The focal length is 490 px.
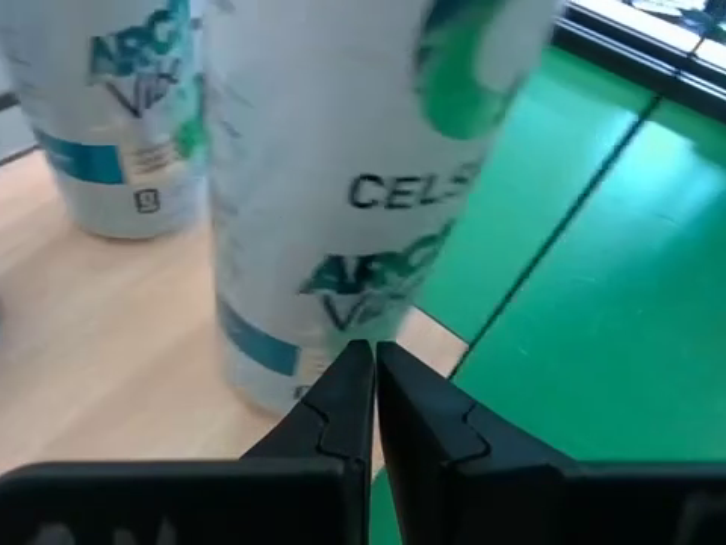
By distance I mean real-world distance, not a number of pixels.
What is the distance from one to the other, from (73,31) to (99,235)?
86 millimetres

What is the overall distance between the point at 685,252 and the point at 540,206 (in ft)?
0.303

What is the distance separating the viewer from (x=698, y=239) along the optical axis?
32.8cm

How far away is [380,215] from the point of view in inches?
3.44

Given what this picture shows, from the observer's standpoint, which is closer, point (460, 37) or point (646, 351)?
point (460, 37)

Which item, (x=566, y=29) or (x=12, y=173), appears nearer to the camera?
(x=12, y=173)

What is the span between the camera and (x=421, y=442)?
0.235 feet

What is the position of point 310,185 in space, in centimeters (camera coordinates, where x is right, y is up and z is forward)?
(-0.9, 1.4, 8.1)

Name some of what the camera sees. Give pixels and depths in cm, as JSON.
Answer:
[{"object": "white canned beverage", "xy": [339, 227], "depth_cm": 8.8}]

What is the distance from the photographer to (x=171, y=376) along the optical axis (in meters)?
0.157

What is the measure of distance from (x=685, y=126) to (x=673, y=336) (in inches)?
9.46

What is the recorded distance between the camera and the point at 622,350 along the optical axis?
10.28 inches

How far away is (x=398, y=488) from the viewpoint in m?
0.085

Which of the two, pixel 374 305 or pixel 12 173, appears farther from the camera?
pixel 12 173

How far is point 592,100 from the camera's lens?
42.5 centimetres

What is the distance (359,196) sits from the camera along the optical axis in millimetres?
83

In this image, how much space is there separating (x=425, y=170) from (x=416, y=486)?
5.0 cm

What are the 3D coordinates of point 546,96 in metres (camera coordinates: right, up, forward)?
(0.150, 0.146, 0.416)
